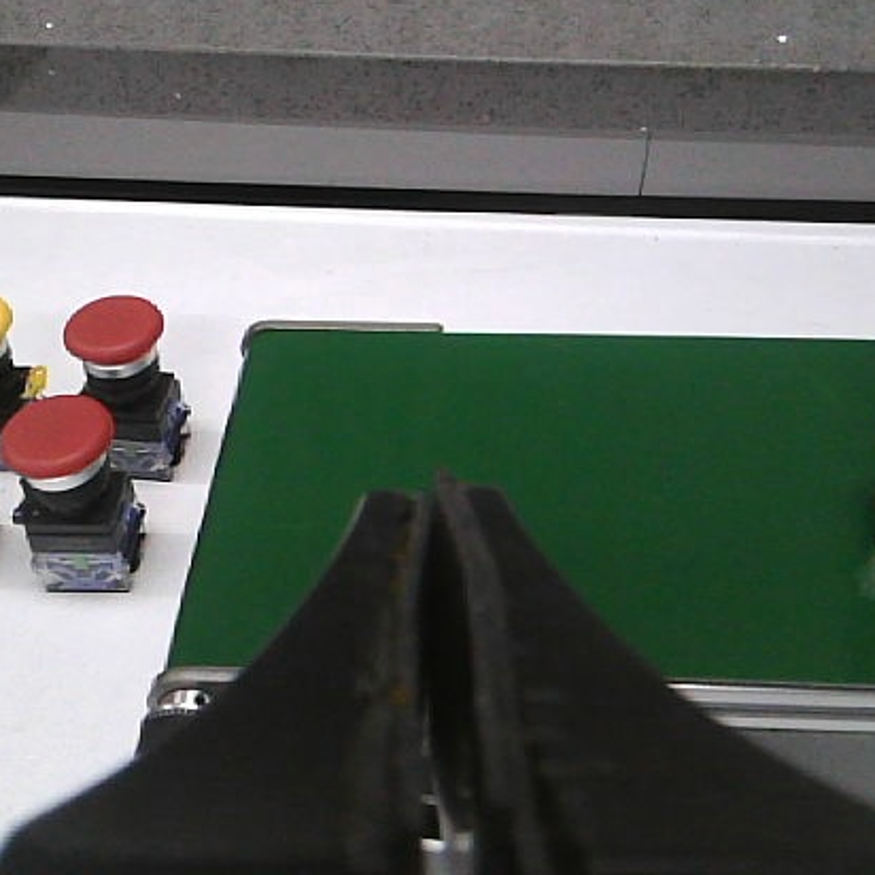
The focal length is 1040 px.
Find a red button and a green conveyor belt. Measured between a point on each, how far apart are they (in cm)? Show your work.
Red button: pixel (113, 332), depth ≈ 40.3 cm
Green conveyor belt: pixel (699, 476), depth ≈ 35.5 cm
Offset in the image plane ≈ 21.9 cm
Depth offset = 40.3 - 35.5 = 4.8 cm
Distance = sqrt(offset in the image plane^2 + depth offset^2) = sqrt(21.9^2 + 4.8^2) = 22.4 cm
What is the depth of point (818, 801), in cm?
6.1
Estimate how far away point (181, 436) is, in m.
0.458
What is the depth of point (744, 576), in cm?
32.3
